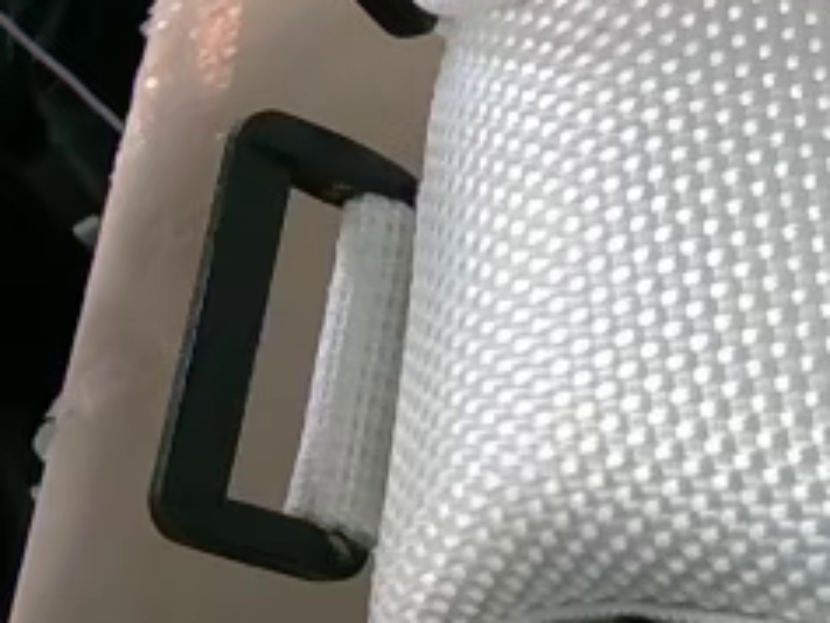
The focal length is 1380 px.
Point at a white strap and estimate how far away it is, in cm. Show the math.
Location: (365, 316)
Endpoints: (330, 528), (385, 200)
Size in the image = √((385 - 330)² + (528 - 200)²) = 333 px
Actual size ≈ 2.9 cm
Depth = focal length × actual size / size in the image = 1380 × 2.9 / 333 = 12.0 cm
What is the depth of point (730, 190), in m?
0.077
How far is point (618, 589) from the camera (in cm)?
7.4
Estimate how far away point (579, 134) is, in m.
0.082
